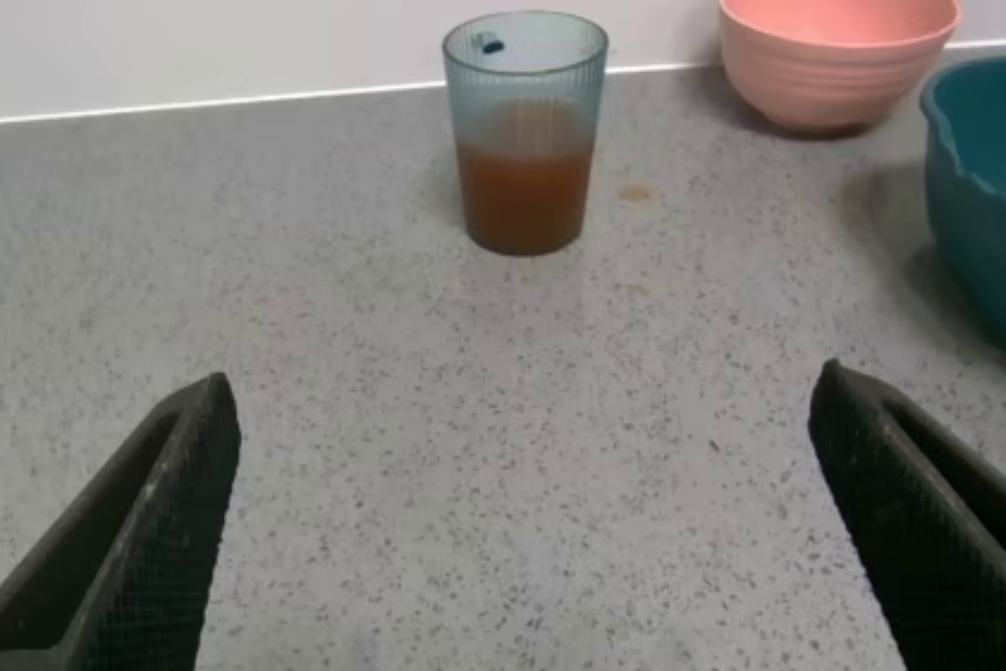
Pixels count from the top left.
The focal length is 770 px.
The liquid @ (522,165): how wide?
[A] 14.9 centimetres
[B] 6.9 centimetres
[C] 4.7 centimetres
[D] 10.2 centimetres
[B] 6.9 centimetres
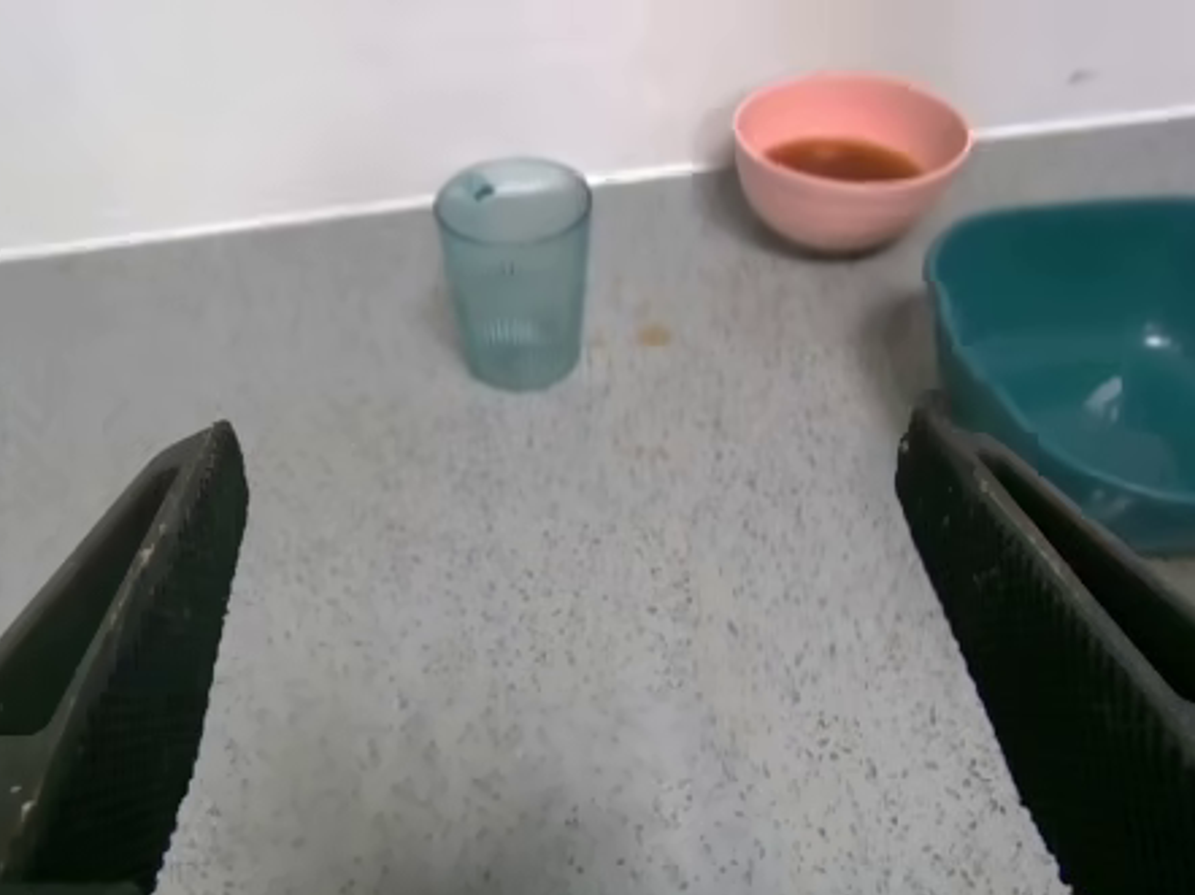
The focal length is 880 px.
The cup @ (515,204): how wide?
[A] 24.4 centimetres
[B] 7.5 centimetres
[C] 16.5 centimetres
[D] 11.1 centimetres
[B] 7.5 centimetres
